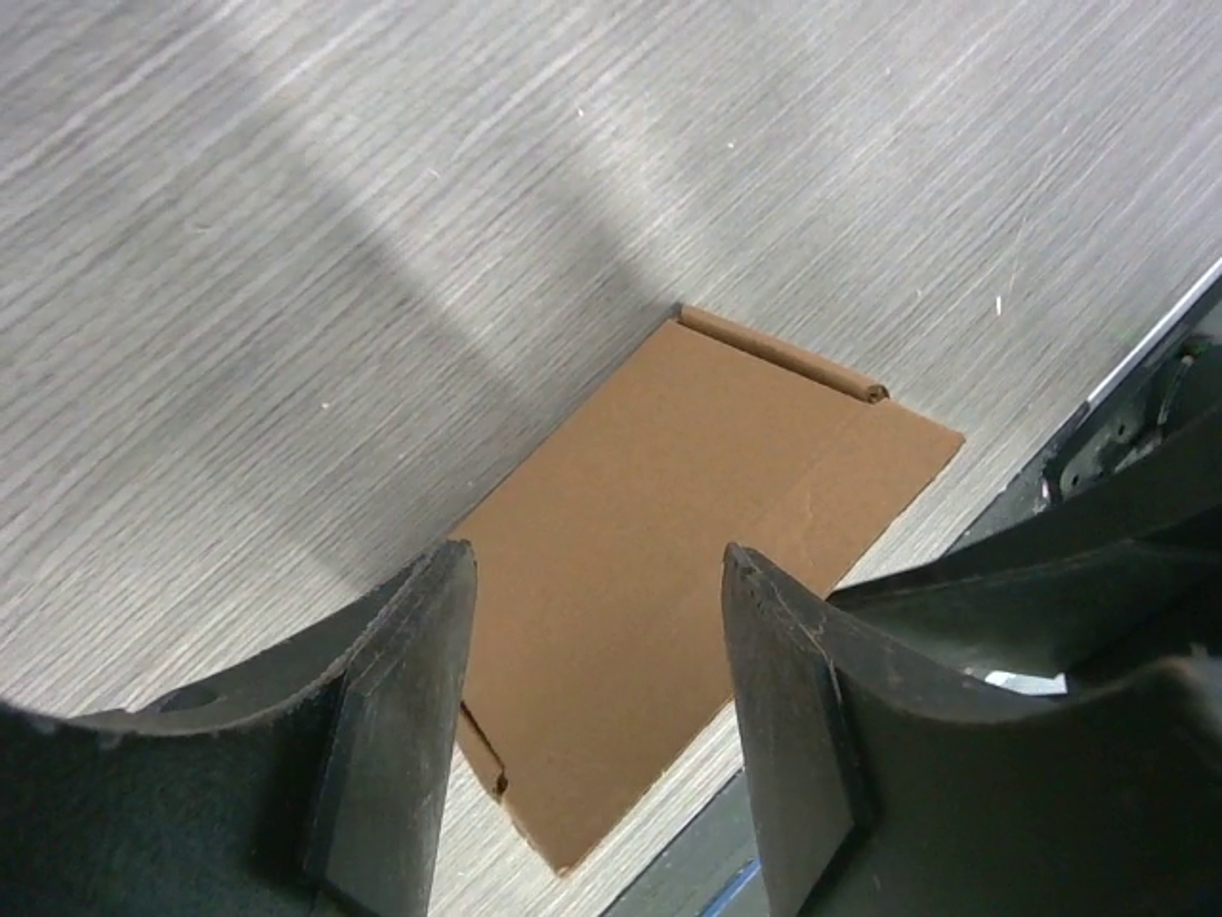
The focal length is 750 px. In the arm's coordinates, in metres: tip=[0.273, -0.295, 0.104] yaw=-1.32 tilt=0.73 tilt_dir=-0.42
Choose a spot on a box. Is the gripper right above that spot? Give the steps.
Box: pixel (728, 434)
Where the gripper would land: (455, 440)
Gap right in the image ~ 0.057 m
Gap up in the image ~ 0.008 m
Image right, in the arm's axes = (cos(yaw), sin(yaw)) = (cos(-1.32), sin(-1.32)) = (0.248, -0.969)
Image up, in the arm's axes = (-sin(yaw), cos(yaw)) = (0.969, 0.248)
Move = gap right * image right + gap up * image up = 0.057 * (0.248, -0.969) + 0.008 * (0.969, 0.248) = (0.022, -0.053) m
Goal = tip + move = (0.273, -0.295) + (0.022, -0.053) = (0.295, -0.348) m
Distance to move = sqrt(0.022**2 + (-0.053)**2) = 0.057 m
Lined up (within 0.02 m)? 0.057 >= 0.02, so no
